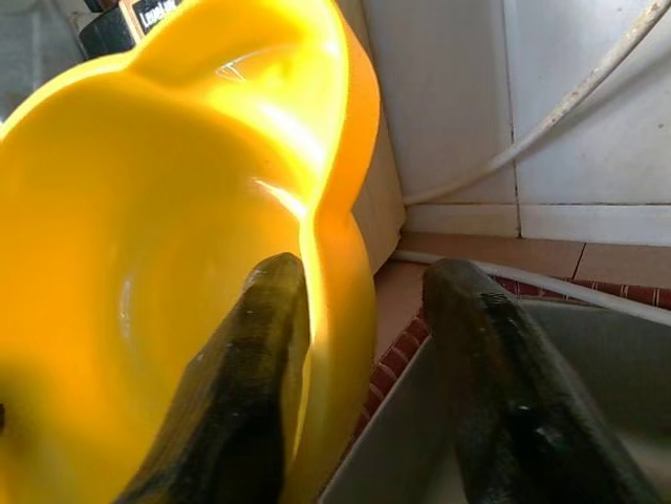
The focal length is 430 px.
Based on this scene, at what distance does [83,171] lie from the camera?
4.88 inches

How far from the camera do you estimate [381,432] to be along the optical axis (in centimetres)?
30.2

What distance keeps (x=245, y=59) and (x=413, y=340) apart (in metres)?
0.28

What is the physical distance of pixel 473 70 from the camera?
14.41 inches

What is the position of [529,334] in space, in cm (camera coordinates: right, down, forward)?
(3.2, 1.4, 6.6)

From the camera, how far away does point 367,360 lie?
0.281 ft

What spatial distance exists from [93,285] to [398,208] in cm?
35.3

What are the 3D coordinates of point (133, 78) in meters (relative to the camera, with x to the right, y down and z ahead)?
(-0.049, -0.041, 0.102)

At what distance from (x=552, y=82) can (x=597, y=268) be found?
15.6cm

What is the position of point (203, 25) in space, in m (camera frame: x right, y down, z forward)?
(-0.029, -0.049, 0.092)

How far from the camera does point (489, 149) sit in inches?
15.27

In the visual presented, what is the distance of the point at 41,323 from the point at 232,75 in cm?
10.0

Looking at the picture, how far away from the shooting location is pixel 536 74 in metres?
0.34

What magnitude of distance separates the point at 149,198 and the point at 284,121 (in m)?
0.06

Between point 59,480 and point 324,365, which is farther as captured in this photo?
point 59,480

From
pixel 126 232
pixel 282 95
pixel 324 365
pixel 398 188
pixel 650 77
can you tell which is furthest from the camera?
pixel 398 188

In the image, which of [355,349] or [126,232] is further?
[126,232]

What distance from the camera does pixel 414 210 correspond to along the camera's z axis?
1.522 ft

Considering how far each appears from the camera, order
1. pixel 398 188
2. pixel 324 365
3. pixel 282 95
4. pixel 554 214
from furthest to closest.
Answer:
pixel 398 188, pixel 554 214, pixel 282 95, pixel 324 365

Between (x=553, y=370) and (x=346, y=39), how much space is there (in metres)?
0.07

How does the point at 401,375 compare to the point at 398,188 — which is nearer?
the point at 401,375

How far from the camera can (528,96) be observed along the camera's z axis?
0.35 meters

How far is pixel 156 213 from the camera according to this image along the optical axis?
13.9 centimetres
